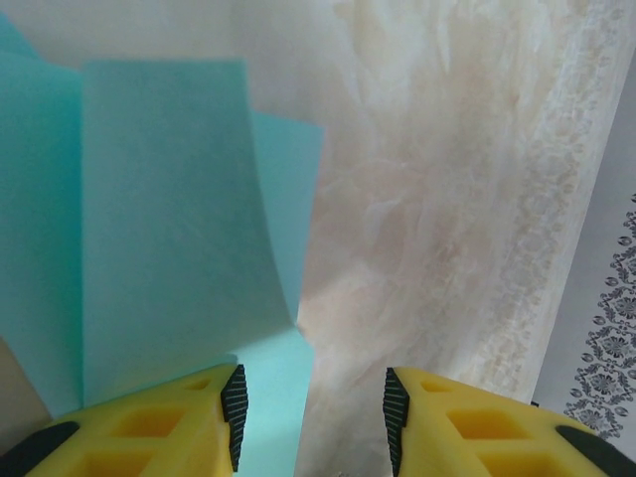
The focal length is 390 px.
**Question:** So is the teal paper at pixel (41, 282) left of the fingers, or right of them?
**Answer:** left

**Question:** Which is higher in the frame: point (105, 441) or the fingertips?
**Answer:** the fingertips

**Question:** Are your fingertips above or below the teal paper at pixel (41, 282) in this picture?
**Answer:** below

